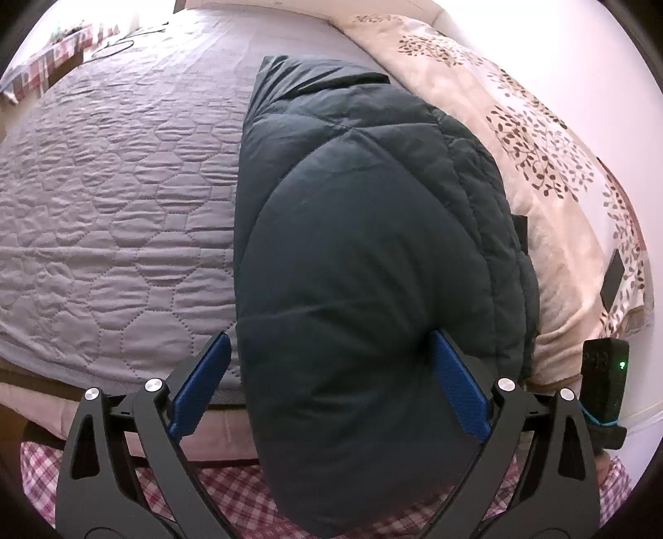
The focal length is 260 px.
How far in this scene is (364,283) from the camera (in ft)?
0.321

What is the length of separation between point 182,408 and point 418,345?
3.78 inches

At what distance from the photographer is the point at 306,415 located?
0.299ft

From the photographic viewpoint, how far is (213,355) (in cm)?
9.1

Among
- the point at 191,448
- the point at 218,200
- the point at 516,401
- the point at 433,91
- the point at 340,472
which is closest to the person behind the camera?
the point at 516,401

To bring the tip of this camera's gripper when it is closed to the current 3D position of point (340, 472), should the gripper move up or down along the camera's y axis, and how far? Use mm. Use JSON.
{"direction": "down", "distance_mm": 59}

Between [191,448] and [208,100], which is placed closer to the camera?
[191,448]

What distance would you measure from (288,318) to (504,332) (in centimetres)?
10.9

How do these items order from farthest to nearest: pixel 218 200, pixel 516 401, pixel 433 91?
pixel 433 91, pixel 218 200, pixel 516 401

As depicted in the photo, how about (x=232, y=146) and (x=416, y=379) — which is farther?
(x=232, y=146)

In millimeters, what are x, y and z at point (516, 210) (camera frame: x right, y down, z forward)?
(355, -106, 380)

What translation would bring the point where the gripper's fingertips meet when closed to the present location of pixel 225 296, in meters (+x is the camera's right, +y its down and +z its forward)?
(-0.075, -0.013, 0.040)

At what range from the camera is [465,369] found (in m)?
0.077

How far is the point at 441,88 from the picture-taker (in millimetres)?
549

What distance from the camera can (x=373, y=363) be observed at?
0.097m

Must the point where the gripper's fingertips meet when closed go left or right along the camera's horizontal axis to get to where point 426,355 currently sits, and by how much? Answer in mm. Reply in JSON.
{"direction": "right", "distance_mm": 44}

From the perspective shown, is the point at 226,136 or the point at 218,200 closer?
the point at 218,200

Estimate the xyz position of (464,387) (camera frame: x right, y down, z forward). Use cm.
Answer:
(4.7, 4.3, 7.3)

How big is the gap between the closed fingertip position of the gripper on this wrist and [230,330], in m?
0.075

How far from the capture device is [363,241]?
3.92 inches

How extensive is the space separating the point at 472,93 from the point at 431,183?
798mm

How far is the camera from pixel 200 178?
0.691ft

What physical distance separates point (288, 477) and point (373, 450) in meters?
0.043

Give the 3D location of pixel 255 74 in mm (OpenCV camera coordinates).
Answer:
(-141, -360, 361)

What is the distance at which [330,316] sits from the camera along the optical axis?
0.096m

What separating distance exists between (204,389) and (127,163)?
9.71 inches

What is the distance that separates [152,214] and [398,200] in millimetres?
195
